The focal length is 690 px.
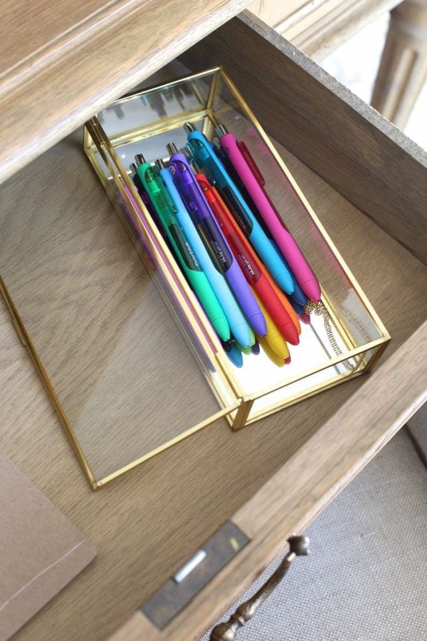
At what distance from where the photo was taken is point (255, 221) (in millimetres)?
516

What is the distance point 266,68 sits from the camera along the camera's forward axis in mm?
547

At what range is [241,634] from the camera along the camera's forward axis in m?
0.71

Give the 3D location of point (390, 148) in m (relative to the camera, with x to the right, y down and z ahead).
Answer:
(0.13, -0.12, 0.49)

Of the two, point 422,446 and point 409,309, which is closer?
point 409,309

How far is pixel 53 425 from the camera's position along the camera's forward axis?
18.0 inches

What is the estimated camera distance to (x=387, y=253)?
0.55 meters

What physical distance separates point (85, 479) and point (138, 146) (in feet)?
0.88

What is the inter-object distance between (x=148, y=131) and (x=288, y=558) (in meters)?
0.36

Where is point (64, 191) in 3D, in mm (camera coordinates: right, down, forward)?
(-118, -103, 546)

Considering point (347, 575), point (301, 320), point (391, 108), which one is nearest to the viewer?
point (301, 320)

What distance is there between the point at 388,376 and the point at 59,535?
221 mm

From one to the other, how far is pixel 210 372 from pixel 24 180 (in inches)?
9.1

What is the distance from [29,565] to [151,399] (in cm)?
13

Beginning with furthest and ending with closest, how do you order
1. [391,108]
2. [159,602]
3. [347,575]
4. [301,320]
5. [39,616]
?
[391,108], [347,575], [301,320], [39,616], [159,602]

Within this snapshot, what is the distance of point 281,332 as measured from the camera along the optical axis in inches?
18.8

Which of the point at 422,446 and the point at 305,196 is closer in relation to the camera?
the point at 305,196

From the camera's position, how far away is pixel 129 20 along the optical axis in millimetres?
378

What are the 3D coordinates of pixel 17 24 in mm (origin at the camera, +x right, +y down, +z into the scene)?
(-103, -156, 363)

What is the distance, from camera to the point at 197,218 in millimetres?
504

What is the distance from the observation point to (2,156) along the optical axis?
1.09ft

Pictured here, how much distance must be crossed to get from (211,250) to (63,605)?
0.82 ft

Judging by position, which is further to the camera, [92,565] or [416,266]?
[416,266]
